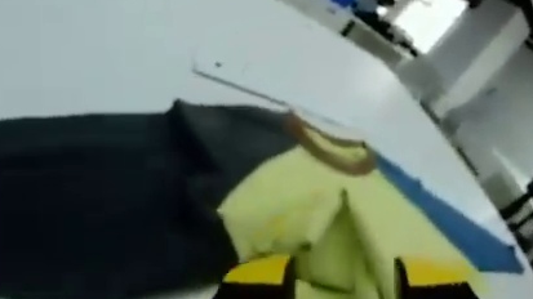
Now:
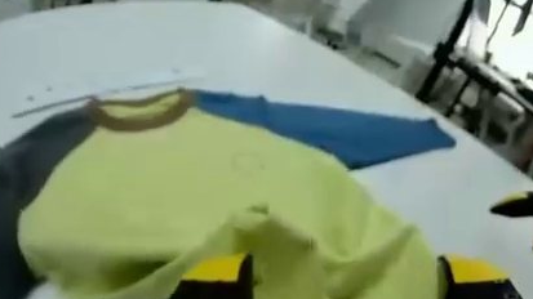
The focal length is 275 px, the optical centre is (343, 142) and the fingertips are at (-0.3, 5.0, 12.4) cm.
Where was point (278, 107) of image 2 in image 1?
[427, 195]
